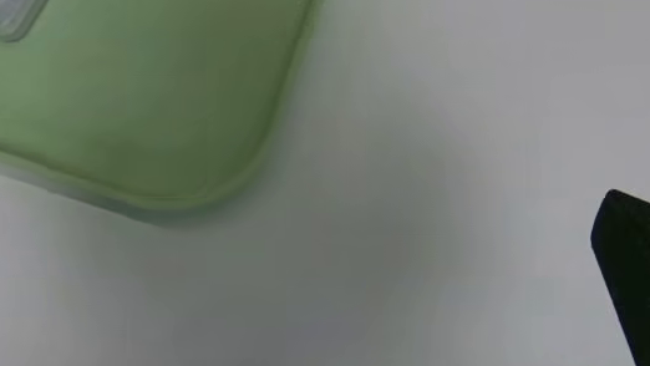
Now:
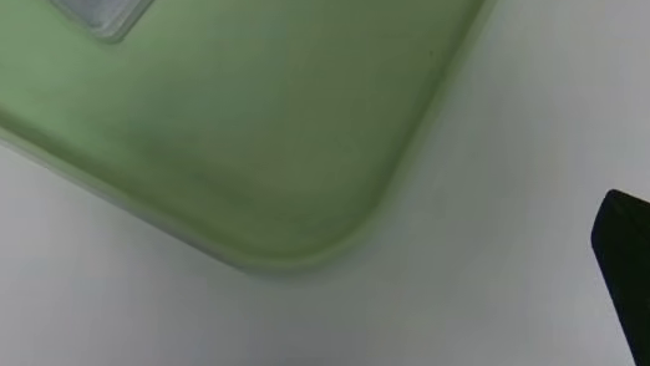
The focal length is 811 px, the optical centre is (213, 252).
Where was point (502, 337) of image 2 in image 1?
[386, 242]
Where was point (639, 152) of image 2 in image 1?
[474, 67]
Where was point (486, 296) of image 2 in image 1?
[367, 209]
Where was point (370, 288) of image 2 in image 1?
[266, 218]
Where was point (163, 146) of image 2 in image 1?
[69, 123]
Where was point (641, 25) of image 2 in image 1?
out of view
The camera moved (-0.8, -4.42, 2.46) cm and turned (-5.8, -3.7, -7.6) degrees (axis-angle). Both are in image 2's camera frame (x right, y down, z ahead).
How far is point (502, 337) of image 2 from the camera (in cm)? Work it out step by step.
In image 1: (386, 242)
Lens distortion: small
Without the rotation = (386, 242) rotated by (5.8, 3.7, 7.6) degrees = (448, 186)
Parallax in y = 186 - 337 = -151 px
Pixels from centre = 186 - 252 = -66 px
Depth = (focal length * move down - pixels from centre * move ahead) / parallax = (811 * (-4.42) - (-66) * 2.46) / (-151) = (-3584.62 - (-162.36)) / (-151) = -3422.26 / (-151) = 22.7 cm
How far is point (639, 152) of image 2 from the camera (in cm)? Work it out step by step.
In image 1: (474, 67)
Lens distortion: small
Without the rotation = (474, 67) rotated by (5.8, 3.7, 7.6) degrees = (570, 15)
Parallax in y = 15 - 152 = -137 px
Pixels from centre = 15 - 252 = -237 px
Depth = (focal length * move down - pixels from centre * move ahead) / parallax = (811 * (-4.42) - (-237) * 2.46) / (-137) = (-3584.62 - (-583.02)) / (-137) = -3001.6 / (-137) = 21.9 cm
